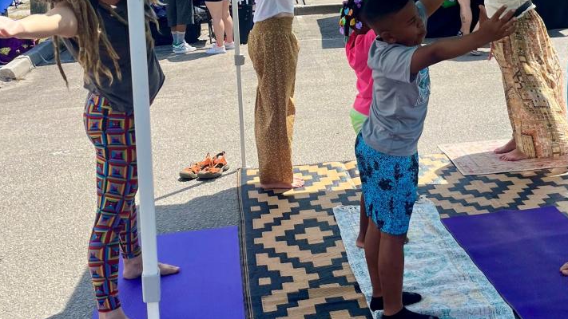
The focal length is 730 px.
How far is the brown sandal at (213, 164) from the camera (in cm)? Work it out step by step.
Edge pixels: (199, 165), (228, 165)
Real size: about 21.3 cm
Apparent size = 228 - 199 = 29 px
Distance = focal length * real size / apparent size = 730 * 21.3 / 29 = 536.2 cm
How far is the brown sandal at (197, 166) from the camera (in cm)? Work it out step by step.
Edge pixels: (178, 179), (211, 158)
Real size: about 28.4 cm
Apparent size = sqrt((211 - 178)^2 + (179 - 158)^2) = 39 px
Distance = focal length * real size / apparent size = 730 * 28.4 / 39 = 531.6 cm
